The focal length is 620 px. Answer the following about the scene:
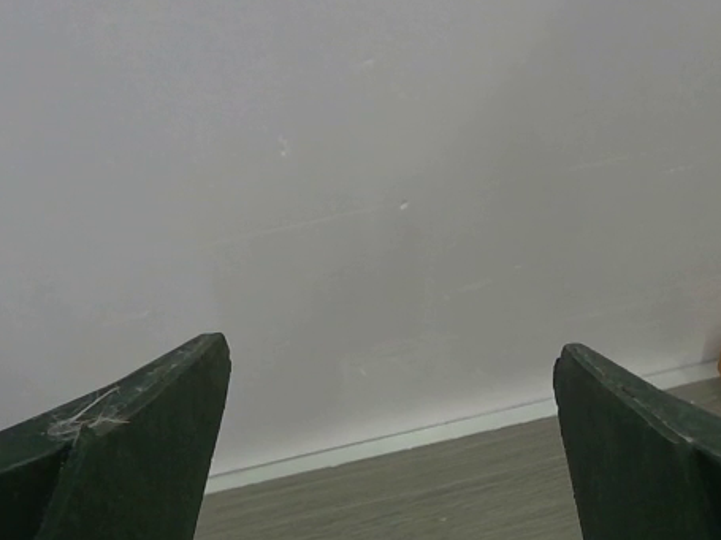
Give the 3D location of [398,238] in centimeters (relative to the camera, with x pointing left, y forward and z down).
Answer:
(-2.7, 43.0, -2.2)

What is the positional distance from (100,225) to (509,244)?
27.4cm

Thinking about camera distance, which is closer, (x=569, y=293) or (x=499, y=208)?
(x=499, y=208)

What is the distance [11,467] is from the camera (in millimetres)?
73

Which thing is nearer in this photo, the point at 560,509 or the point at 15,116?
the point at 15,116

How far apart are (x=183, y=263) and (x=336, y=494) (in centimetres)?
23.7

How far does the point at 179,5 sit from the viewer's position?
0.322 m

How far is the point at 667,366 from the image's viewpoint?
1.817 feet

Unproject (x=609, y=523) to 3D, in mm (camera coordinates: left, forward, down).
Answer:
(-45, 109, 46)

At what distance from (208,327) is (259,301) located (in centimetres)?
4.3

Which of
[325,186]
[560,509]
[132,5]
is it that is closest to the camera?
[132,5]

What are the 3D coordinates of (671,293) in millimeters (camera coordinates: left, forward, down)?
(-260, 501, 20)

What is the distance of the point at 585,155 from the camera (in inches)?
16.05

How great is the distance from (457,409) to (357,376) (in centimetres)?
10.5

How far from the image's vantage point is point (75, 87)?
341mm

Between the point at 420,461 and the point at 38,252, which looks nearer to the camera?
the point at 38,252

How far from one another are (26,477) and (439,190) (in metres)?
0.359

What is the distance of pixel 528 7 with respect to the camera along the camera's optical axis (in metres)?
0.342

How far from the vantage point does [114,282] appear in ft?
1.386

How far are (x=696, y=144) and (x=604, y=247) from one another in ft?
0.315

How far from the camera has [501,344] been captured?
0.512 metres

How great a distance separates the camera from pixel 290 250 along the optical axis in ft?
1.395

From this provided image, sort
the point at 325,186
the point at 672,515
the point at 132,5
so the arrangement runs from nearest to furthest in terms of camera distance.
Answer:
1. the point at 672,515
2. the point at 132,5
3. the point at 325,186
